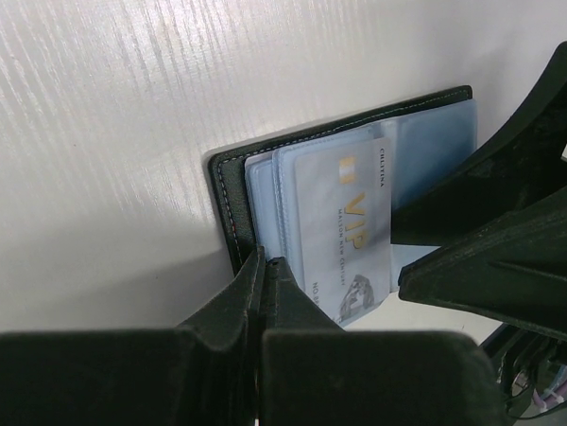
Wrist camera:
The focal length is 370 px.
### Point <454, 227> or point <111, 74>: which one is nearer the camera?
Point <111, 74>, by the look of it.

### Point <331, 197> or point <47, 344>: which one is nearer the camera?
Point <47, 344>, by the look of it.

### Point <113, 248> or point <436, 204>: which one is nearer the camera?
Point <113, 248>, by the look of it.

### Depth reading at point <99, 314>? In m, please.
About 0.127 meters from the camera.

